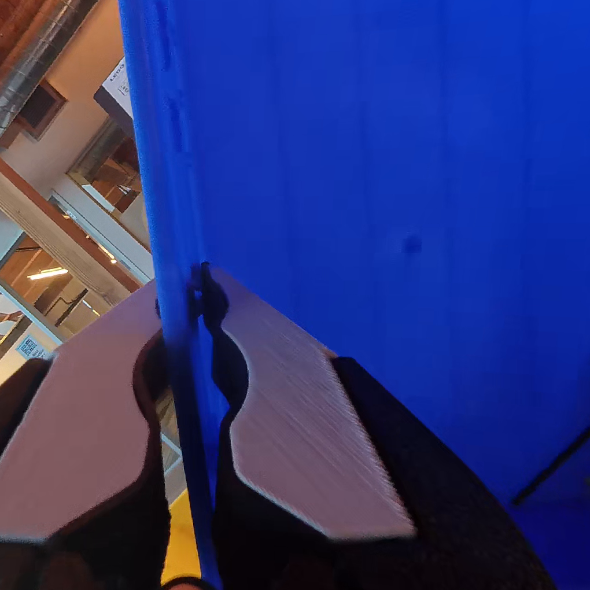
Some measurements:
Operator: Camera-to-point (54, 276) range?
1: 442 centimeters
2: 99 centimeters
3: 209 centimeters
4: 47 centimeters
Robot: 1
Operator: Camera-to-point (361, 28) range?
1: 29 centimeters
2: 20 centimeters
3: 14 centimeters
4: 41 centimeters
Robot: 2
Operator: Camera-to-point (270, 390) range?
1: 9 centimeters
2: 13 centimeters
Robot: 1
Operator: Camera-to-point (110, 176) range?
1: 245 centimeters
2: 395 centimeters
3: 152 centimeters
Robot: 2
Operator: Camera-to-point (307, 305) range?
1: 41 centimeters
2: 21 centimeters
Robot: 2
